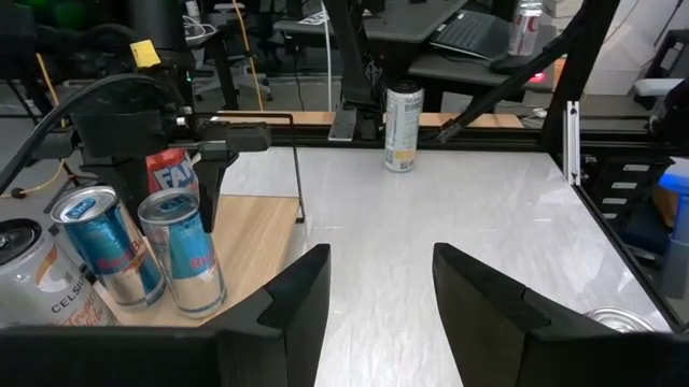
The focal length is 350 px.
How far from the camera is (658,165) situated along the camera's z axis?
66.0 cm

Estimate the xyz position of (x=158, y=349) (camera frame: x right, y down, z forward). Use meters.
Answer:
(-0.019, 0.016, 0.035)

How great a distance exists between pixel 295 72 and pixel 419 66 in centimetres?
226.1

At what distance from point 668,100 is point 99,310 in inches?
36.88

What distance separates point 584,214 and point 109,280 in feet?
2.071

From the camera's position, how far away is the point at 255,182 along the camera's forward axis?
62.2cm

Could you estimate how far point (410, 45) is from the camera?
0.898m

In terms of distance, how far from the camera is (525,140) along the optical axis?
0.685m

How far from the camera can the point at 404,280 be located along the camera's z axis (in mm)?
447

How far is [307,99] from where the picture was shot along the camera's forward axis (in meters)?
2.695

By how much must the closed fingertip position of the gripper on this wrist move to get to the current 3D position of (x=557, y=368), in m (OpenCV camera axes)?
(0.021, 0.007, -0.058)

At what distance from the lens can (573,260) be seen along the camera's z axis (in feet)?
1.521

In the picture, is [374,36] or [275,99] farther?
[275,99]

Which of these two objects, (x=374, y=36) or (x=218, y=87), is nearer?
(x=374, y=36)

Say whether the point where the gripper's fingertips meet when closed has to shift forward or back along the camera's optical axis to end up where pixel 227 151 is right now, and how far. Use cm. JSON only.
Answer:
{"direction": "forward", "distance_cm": 16.8}

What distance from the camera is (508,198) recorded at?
0.568 metres

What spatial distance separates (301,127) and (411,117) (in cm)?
27.7

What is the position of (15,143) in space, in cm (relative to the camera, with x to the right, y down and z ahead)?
(-228.4, -36.7, 237.1)

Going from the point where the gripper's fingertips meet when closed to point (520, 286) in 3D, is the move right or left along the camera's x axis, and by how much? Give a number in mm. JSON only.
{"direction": "right", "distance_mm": 27}

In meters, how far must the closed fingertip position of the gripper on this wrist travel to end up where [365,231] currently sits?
0.412

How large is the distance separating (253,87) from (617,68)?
2893 millimetres

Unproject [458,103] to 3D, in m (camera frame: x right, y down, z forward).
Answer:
(0.293, -0.247, 0.920)

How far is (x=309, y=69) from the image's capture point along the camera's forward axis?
3.130 metres

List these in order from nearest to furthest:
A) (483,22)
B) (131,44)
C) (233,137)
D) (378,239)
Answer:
(131,44), (233,137), (378,239), (483,22)

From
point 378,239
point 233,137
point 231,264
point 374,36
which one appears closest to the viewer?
point 233,137

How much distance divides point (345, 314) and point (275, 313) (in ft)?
1.204

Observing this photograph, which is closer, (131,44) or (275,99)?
(131,44)
